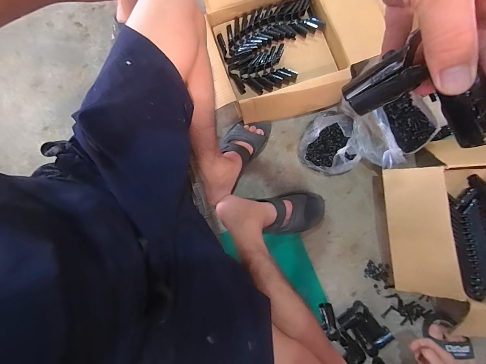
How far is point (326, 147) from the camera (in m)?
0.676
